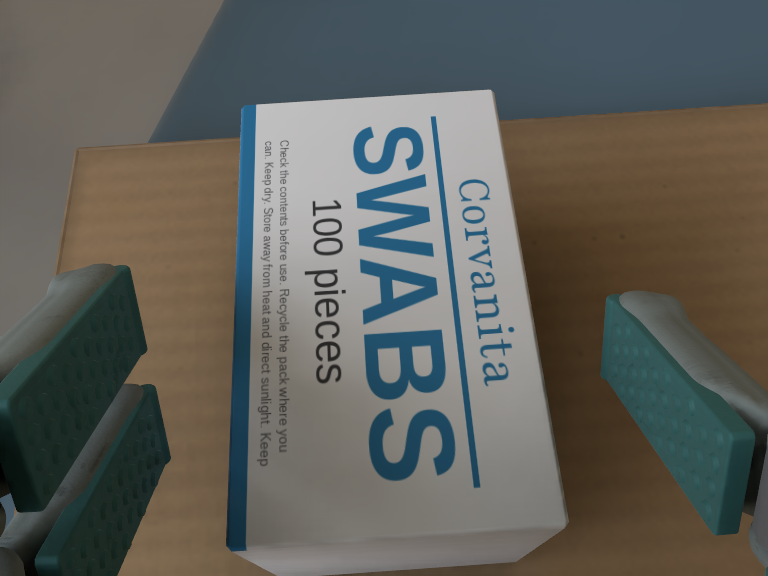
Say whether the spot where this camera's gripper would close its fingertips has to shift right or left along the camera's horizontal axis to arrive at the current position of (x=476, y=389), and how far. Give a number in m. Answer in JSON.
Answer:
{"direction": "right", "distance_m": 0.018}

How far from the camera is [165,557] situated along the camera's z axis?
0.18 metres

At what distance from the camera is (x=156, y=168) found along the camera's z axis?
9.11 inches

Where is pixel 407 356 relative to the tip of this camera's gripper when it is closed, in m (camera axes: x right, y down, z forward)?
(0.005, -0.004, 0.005)

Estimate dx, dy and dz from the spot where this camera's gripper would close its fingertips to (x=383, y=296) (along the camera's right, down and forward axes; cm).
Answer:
(0.1, -1.5, 1.1)

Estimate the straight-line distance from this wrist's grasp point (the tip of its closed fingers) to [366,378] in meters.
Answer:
0.004

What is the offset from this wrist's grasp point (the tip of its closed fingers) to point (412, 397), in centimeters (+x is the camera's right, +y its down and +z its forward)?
(0.6, 0.4, 0.1)

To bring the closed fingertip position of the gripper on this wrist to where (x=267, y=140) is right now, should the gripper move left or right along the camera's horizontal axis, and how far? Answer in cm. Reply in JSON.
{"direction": "left", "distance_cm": 2.6}

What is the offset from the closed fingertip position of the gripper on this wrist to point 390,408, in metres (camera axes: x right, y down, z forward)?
(0.002, 0.006, 0.000)

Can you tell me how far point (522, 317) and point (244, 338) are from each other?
0.181 feet

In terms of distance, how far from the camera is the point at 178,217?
22.3 cm

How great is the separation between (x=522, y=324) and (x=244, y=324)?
2.17 inches

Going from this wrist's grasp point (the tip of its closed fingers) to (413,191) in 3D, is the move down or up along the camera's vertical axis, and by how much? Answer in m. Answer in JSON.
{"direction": "up", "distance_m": 0.038}

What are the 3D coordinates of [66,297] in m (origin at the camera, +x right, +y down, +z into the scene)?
(-0.053, 0.002, 0.117)

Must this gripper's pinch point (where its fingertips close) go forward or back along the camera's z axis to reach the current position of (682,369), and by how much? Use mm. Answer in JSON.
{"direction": "back", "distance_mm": 20}

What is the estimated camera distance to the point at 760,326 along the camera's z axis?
0.20 m

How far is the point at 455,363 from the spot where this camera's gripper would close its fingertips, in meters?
0.01

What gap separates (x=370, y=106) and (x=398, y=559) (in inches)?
4.01

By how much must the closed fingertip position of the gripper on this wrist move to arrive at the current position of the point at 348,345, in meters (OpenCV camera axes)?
(-0.006, -0.006, 0.006)

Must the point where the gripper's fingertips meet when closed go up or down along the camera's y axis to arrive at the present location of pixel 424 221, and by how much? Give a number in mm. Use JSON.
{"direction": "up", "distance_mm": 31}
